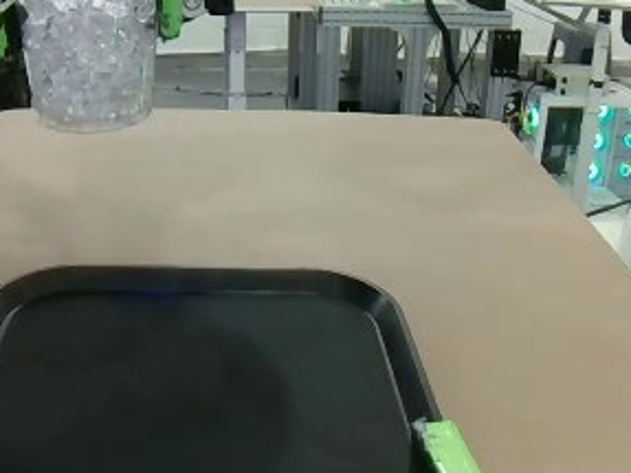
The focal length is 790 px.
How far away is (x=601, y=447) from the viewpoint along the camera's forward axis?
41.3 centimetres

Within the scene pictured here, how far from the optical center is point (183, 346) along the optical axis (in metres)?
0.468

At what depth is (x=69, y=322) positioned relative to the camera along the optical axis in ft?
1.571

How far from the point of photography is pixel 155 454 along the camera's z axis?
1.258 ft

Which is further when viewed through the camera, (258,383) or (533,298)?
(533,298)

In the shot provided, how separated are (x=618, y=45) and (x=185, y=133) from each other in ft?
11.428

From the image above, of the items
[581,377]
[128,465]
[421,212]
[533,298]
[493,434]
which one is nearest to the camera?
[128,465]

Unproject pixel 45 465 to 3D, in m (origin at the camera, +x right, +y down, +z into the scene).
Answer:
(-0.131, 0.114, 0.365)

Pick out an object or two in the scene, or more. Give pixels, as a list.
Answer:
- clear iced cup [89,38]

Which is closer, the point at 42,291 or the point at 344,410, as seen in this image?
the point at 344,410

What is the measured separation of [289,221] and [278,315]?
0.481 ft

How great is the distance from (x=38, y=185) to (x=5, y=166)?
6.4 cm

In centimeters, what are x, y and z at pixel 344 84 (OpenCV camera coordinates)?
(12.4, -61.0, 316.4)

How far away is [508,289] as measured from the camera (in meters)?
0.566

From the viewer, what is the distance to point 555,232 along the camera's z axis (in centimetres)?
66.0

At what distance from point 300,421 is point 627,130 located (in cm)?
274.5

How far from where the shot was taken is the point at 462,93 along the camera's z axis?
272.0cm

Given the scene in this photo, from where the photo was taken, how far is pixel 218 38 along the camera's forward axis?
449.1cm
